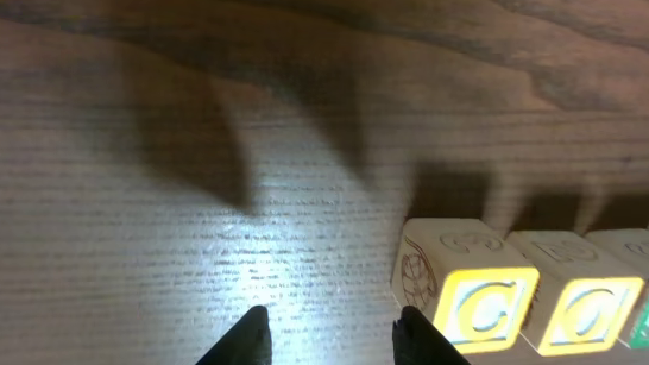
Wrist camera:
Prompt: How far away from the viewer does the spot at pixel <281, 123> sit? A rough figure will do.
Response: Looks like 107 millimetres.

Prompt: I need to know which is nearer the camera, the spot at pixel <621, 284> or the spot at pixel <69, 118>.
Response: It's the spot at pixel <69, 118>.

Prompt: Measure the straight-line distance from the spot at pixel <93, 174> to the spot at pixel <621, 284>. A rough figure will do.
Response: Best guess: 158 millimetres.

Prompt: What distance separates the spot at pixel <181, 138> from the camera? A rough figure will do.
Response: Somewhere near 104 millimetres.

